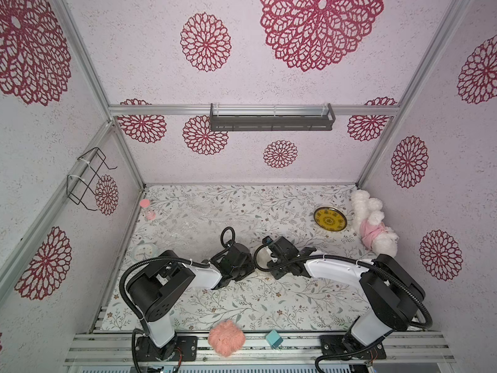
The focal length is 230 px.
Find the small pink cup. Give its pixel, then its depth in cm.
(150, 214), 108.3 cm
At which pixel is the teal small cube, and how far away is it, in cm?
(274, 338), 76.0 cm
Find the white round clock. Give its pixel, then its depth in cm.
(140, 252), 95.0 cm
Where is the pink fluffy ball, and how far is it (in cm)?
(226, 338), 72.3 cm
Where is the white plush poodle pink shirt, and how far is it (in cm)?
(369, 216), 93.8 cm
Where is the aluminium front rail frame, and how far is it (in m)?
(89, 348), 0.771 m
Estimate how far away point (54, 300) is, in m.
0.701
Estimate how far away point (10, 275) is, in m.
0.530
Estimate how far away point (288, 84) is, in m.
0.886
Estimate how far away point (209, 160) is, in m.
1.164
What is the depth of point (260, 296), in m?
0.870
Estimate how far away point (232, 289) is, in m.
0.884
